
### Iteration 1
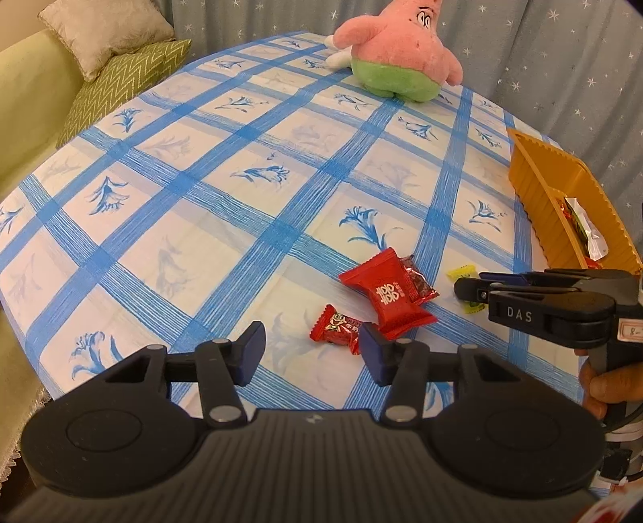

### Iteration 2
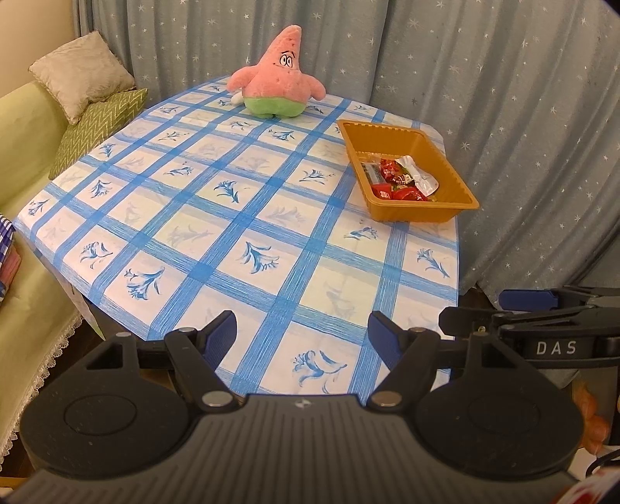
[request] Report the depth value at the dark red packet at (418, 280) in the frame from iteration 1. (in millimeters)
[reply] The camera is separated from the dark red packet at (418, 280) in the frame from iteration 1 by 225 millimeters.
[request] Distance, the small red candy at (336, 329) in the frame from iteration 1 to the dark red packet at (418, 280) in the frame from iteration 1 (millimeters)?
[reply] Between the small red candy at (336, 329) in the frame from iteration 1 and the dark red packet at (418, 280) in the frame from iteration 1, the distance is 79 millimeters.
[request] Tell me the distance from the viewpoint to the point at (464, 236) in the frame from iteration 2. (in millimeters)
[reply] The camera depth at the point at (464, 236) in the frame from iteration 2 is 1134 millimeters.
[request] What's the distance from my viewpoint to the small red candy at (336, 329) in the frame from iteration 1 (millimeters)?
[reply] The small red candy at (336, 329) in the frame from iteration 1 lies at roughly 195 millimeters from the camera.
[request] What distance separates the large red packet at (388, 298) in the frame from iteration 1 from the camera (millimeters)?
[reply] The depth of the large red packet at (388, 298) in the frame from iteration 1 is 200 millimeters.
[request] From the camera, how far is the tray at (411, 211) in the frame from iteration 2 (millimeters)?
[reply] From the lens, the tray at (411, 211) in the frame from iteration 2 is about 452 millimeters away.
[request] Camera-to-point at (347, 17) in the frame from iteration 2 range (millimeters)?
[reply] From where the picture was taken, the point at (347, 17) in the frame from iteration 2 is about 669 millimeters away.
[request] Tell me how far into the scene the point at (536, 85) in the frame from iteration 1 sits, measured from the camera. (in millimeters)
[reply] The camera's distance to the point at (536, 85) in the frame from iteration 1 comes out to 538 millimeters.
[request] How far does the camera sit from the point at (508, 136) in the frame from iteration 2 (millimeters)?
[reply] The point at (508, 136) in the frame from iteration 2 lies at roughly 776 millimeters from the camera.
